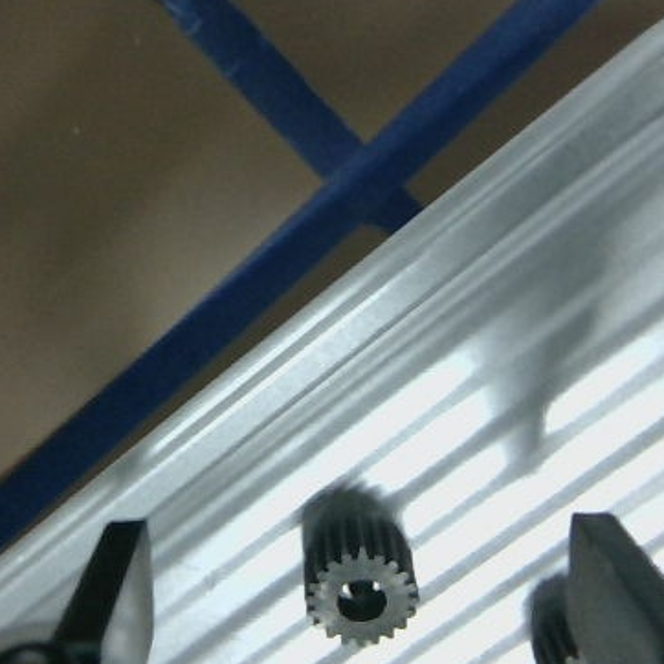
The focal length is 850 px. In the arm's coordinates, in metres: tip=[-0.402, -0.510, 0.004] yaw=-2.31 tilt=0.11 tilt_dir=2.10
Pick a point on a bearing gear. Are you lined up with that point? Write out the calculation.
Bearing gear: at (358, 584)
Where the gripper would land: (358, 556)
Error right in the image ≈ 0.000 m
Error up in the image ≈ -0.006 m
Image right, in the arm's axes = (cos(yaw), sin(yaw)) = (cos(-2.31), sin(-2.31)) = (-0.674, -0.739)
Image up, in the arm's axes = (-sin(yaw), cos(yaw)) = (0.739, -0.674)
Move = error right · image right + error up · image up = 0.000 · (-0.674, -0.739) + (-0.006) · (0.739, -0.674) = (-0.004, 0.004) m
Target = tip + move = (-0.402, -0.510) + (-0.004, 0.004) = (-0.406, -0.506) m
Length of the move = √((-0.004)² + 0.004²) = 0.006 m
Lined up (within 0.02 m)? 0.006 < 0.02, so yes
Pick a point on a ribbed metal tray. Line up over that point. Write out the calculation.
Ribbed metal tray: at (657, 265)
Where the gripper would land: (358, 556)
Error right in the image ≈ 0.054 m
Error up in the image ≈ 0.055 m
Image right, in the arm's axes = (cos(yaw), sin(yaw)) = (cos(-2.31), sin(-2.31)) = (-0.674, -0.739)
Image up, in the arm's axes = (-sin(yaw), cos(yaw)) = (0.739, -0.674)
Move = error right · image right + error up · image up = 0.054 · (-0.674, -0.739) + 0.055 · (0.739, -0.674) = (0.004, -0.077) m
Target = tip + move = (-0.402, -0.510) + (0.004, -0.077) = (-0.398, -0.587) m
Length of the move = √(0.004² + (-0.077)²) = 0.077 m
Lined up before moving (within 0.02 m)? 0.077 ≥ 0.02, so no
